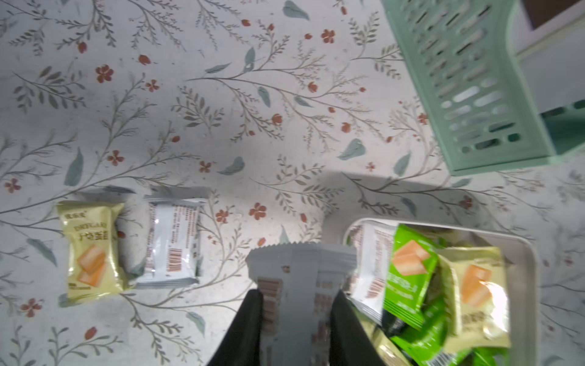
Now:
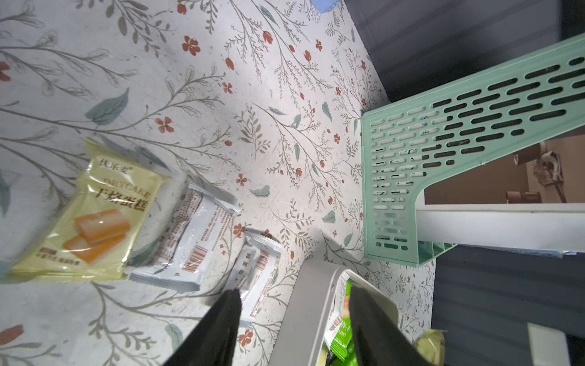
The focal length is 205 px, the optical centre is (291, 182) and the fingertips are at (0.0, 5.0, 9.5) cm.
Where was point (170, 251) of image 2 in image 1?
[150, 260]
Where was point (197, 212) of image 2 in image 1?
[156, 221]
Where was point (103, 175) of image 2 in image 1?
[73, 225]
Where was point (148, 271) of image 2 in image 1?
[147, 278]
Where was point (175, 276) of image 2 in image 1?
[168, 277]
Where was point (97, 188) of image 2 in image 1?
[77, 234]
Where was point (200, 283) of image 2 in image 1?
[198, 275]
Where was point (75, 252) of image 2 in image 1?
[84, 281]
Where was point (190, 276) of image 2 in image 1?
[181, 274]
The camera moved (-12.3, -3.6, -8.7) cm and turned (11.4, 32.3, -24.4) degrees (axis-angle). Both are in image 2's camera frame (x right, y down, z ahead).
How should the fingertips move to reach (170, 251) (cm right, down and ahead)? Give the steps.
Same point in image 1: (150, 260)
Lens distortion: small
Without the rotation = (150, 260) rotated by (-11.4, -32.3, 24.4) degrees = (-342, 236)
Shift in x = -342 - 170 = -512 px
Pixels from centre = -342 - 291 = -633 px
Depth = (focal length · move right - pixels from centre · move ahead) / shift = (205 · (-12.3) - (-633) · (-8.7)) / (-512) = (-2521.5 - 5507.1) / (-512) = -8028.6 / (-512) = 15.7 cm
Right of the camera ≈ -9.3 cm
Down from the camera ≈ 4.9 cm
Offset = (right, down, depth) - fingertips = (-9.3, 4.9, 15.7) - (0.0, 5.0, 9.5) = (-9.3, -0.1, 6.2) cm
Between the fingers? no
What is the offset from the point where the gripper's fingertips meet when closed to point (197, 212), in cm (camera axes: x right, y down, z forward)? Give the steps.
Same point in image 1: (156, 221)
Lens distortion: small
Without the rotation = (156, 221) rotated by (-11.4, -32.3, 24.4) degrees = (-207, 158)
Shift in x = -207 - 197 = -404 px
Pixels from centre = -207 - 291 = -498 px
Depth = (focal length · move right - pixels from centre · move ahead) / shift = (205 · (-12.3) - (-498) · (-8.7)) / (-404) = (-2521.5 - 4332.6) / (-404) = -6854.1 / (-404) = 17.0 cm
Right of the camera ≈ -7.8 cm
Down from the camera ≈ 2.3 cm
Offset = (right, down, depth) - fingertips = (-7.8, 2.3, 17.0) - (0.0, 5.0, 9.5) = (-7.8, -2.7, 7.5) cm
Between the fingers? no
